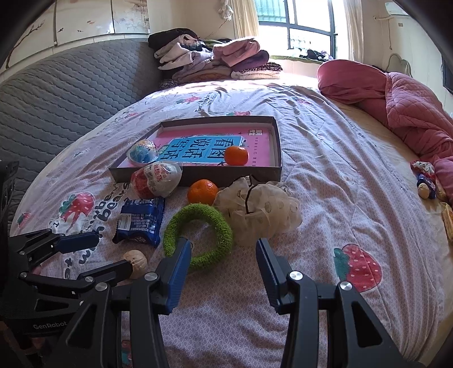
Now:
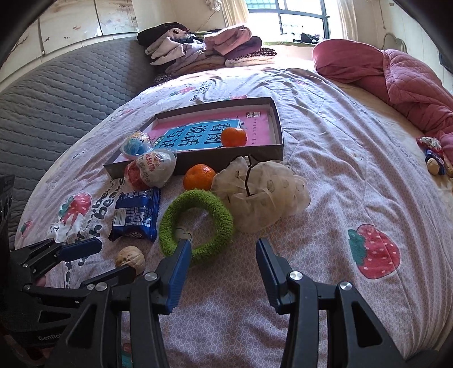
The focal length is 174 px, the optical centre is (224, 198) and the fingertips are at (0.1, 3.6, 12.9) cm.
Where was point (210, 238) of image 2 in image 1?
[211, 249]
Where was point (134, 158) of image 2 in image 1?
[141, 166]
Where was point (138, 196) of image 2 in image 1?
[144, 203]
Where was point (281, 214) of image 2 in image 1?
[275, 231]
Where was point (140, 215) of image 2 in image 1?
[146, 222]
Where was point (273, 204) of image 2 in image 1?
[268, 222]
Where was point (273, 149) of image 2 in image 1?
[272, 171]
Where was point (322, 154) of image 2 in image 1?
[316, 177]
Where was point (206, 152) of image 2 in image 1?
[210, 168]
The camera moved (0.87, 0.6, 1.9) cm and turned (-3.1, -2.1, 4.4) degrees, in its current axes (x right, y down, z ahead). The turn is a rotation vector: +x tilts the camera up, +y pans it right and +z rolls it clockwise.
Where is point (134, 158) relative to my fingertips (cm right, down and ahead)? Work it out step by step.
Same point in image 1: (141, 166)
Lens distortion: too large to triangulate
Depth by eye ≈ 25.9 cm
Right of the camera ≈ -15.1 cm
Down from the camera ≈ -6.6 cm
Offset = (right, down, depth) − fingertips = (-15.1, -6.6, 25.9) − (0.1, 3.6, 12.9) = (-15.2, -10.2, 13.0) cm
Between the fingers? no
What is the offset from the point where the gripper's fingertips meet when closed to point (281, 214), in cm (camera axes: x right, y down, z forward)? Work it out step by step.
Same point in image 1: (275, 231)
Lens distortion: small
With the camera's turn undone = (275, 231) rotated by (3.1, 2.1, -4.4) degrees = (284, 217)
Shift in x = 284 − 281 = 3 px, too small to triangulate
Depth by eye ≈ 13.9 cm
Right of the camera = (x − centre x) × depth ÷ focal length = (281 − 224) × 13.9 ÷ 174 = 4.6 cm
Down from the camera = (y − centre y) × depth ÷ focal length = (214 − 198) × 13.9 ÷ 174 = 1.3 cm
Offset = (right, down, depth) − fingertips = (4.6, 1.3, 13.9) − (0.1, 3.6, 12.9) = (4.5, -2.3, 1.0) cm
Between the fingers? no
